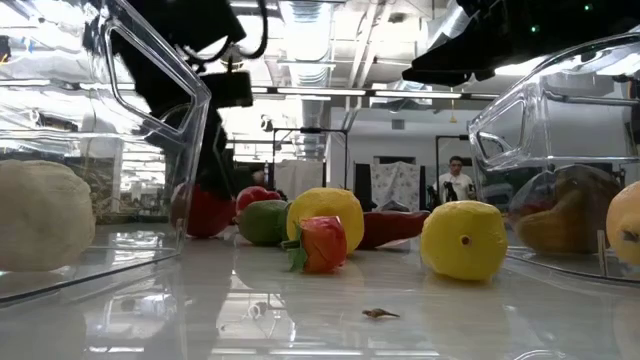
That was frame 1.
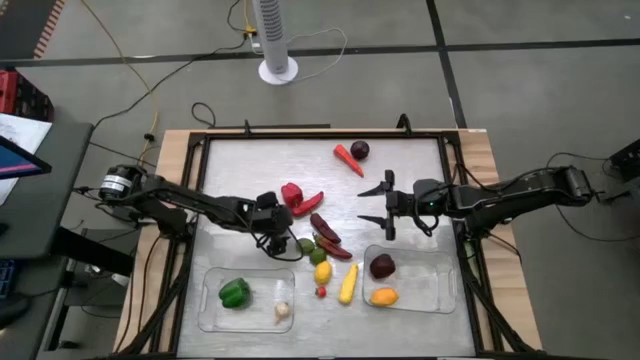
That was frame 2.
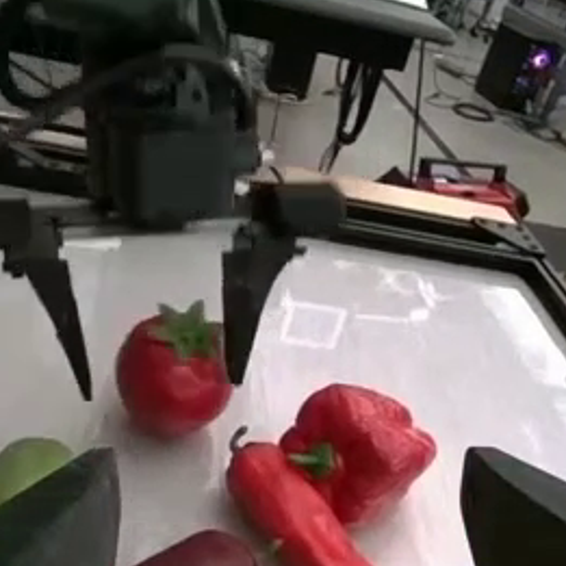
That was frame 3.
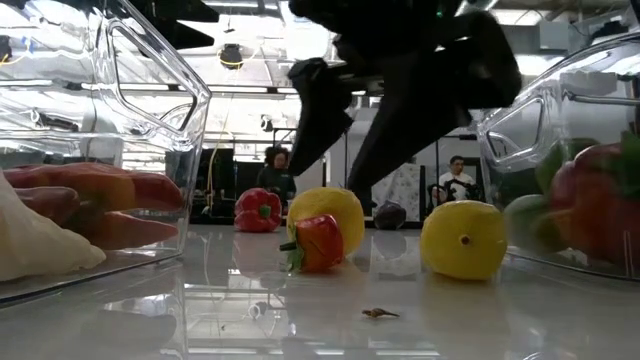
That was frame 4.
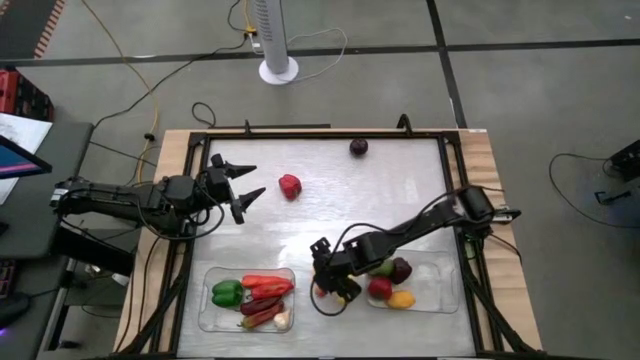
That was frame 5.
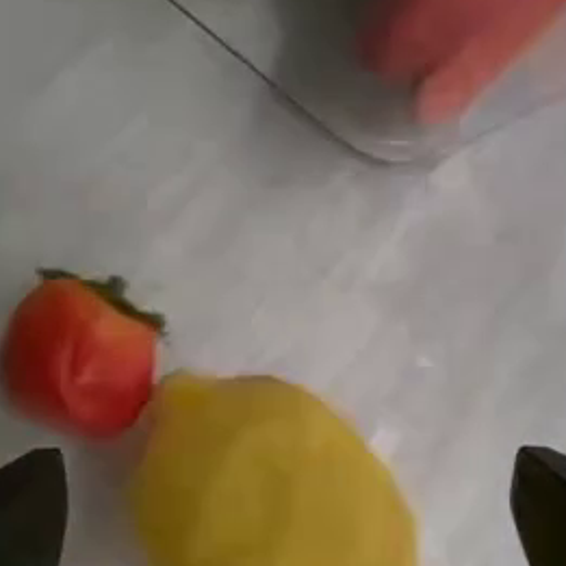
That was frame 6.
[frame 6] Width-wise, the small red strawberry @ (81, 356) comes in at 3 cm.
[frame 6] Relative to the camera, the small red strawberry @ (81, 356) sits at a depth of 13 cm.
